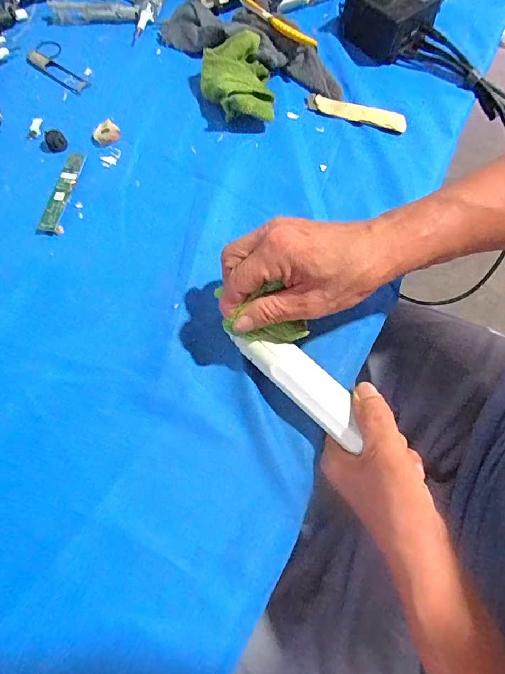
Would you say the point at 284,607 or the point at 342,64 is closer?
the point at 284,607

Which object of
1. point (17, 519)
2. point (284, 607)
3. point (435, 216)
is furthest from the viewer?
point (284, 607)

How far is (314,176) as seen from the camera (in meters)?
0.408

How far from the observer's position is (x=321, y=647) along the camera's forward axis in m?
0.362

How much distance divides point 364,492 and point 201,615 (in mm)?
138

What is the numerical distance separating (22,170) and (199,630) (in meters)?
0.437

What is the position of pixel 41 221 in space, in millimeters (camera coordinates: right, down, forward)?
(-198, -109, 389)

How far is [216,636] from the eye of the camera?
0.938ft

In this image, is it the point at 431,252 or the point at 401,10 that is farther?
the point at 401,10

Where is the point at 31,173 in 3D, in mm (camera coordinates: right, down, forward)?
(-222, -165, 415)

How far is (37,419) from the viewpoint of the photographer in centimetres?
33.7

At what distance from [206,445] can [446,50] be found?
48.1 centimetres

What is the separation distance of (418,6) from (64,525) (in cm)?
59.4

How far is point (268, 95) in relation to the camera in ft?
1.362

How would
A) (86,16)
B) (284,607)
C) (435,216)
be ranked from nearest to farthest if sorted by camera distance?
(435,216) → (284,607) → (86,16)

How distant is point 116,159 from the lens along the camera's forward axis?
0.418 meters

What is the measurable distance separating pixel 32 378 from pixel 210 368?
5.81 inches

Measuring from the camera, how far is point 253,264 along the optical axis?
27.4cm

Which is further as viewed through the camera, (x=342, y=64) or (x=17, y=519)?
(x=342, y=64)

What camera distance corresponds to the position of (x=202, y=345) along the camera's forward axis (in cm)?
34.7

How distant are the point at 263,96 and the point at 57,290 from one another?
27.9cm

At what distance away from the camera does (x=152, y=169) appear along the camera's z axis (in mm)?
414

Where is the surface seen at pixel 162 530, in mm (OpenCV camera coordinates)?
(-65, 139, 306)
